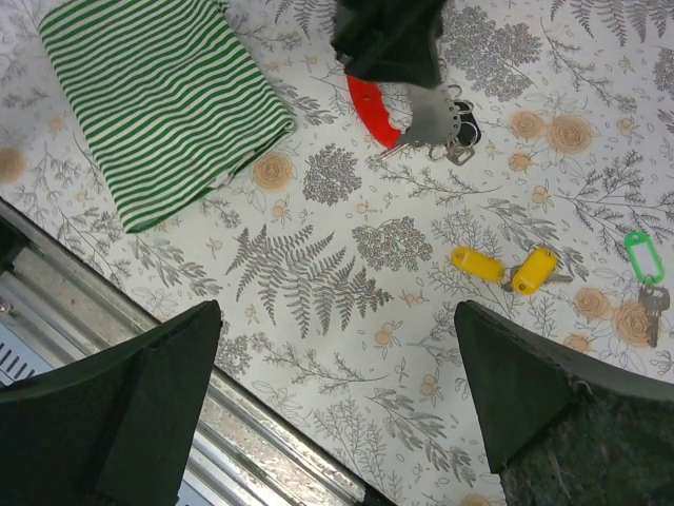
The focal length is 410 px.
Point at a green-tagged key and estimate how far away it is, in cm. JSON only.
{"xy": [645, 258], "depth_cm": 36.1}
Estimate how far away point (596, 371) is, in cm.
8.3
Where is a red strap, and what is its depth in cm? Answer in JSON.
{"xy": [365, 95], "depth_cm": 41.1}
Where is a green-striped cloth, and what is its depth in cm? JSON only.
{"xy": [176, 108], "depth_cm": 42.3}
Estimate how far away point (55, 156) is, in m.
0.434
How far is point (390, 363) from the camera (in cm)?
36.4
